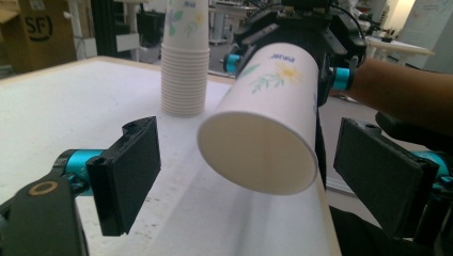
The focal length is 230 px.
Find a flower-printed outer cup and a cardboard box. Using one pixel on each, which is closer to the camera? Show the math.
Flower-printed outer cup: at (186, 31), depth ≈ 30.8 cm
Cardboard box: at (36, 29), depth ≈ 194.0 cm
Compare the depths: 30.8 < 194.0
Answer: flower-printed outer cup
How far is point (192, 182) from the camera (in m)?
0.238
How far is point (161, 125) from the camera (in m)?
0.335
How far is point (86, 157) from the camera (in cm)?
7.7
